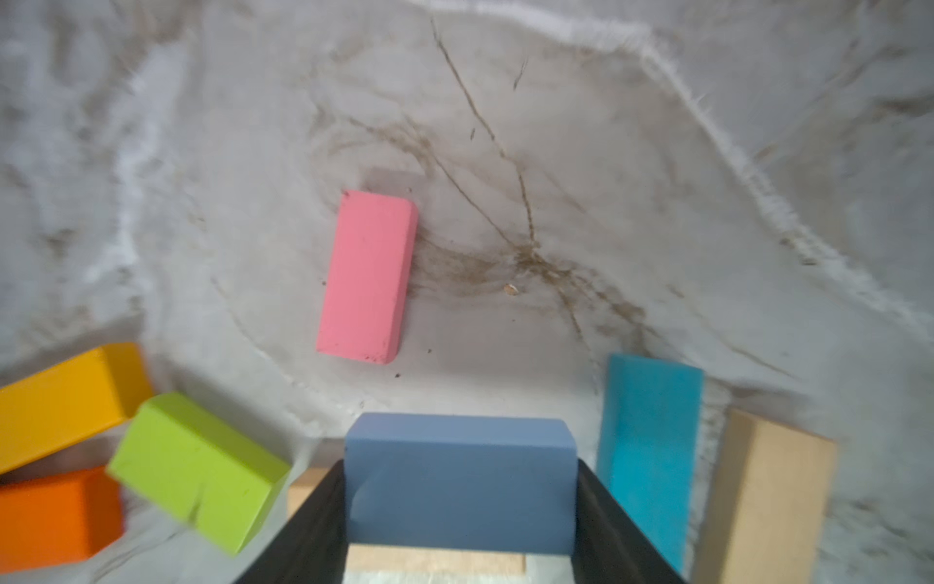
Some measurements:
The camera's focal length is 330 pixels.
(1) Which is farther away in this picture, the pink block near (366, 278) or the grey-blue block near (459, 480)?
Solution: The pink block.
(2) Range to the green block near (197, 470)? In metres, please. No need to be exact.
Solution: 0.13 m.
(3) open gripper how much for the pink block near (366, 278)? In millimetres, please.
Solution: 31 mm.
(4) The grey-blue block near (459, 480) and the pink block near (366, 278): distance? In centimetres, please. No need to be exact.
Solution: 7 cm.
